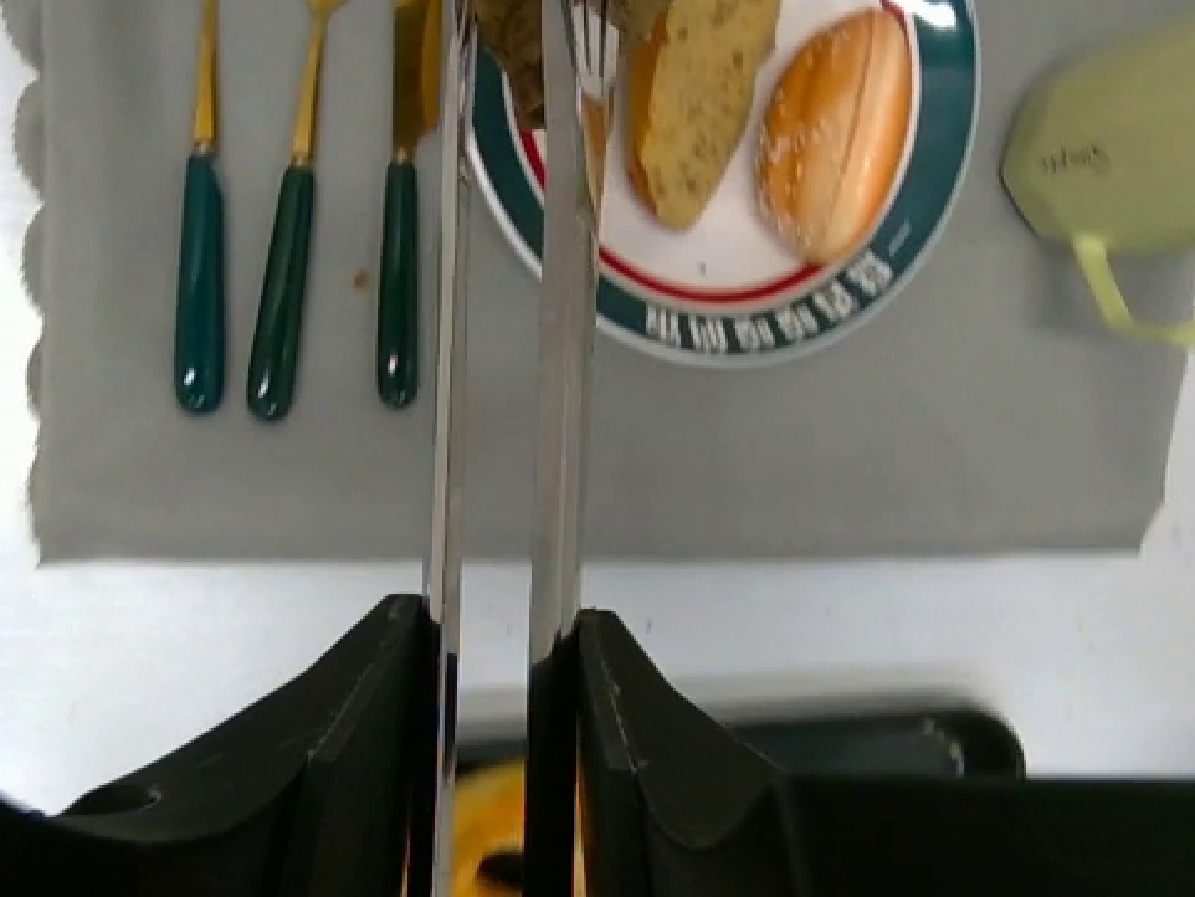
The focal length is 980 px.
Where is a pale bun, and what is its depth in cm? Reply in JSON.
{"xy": [838, 118], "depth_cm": 32.4}
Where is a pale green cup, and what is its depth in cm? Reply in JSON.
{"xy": [1186, 137], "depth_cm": 30.6}
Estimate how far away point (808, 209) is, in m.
0.334
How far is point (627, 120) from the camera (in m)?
0.325
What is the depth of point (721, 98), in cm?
33.0
